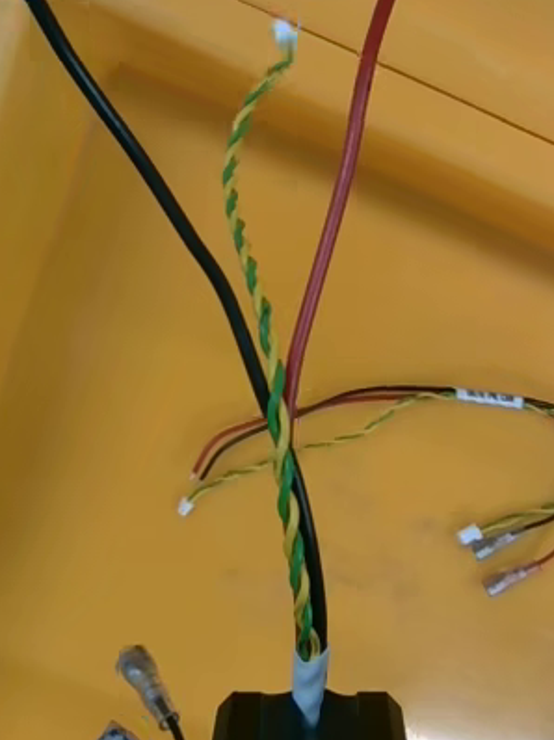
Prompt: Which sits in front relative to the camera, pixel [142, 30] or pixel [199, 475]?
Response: pixel [142, 30]

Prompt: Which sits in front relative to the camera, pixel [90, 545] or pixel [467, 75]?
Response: pixel [467, 75]

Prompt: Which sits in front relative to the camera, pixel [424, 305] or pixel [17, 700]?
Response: pixel [424, 305]

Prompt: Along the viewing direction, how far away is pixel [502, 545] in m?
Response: 0.273

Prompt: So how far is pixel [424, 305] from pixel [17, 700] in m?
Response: 0.222

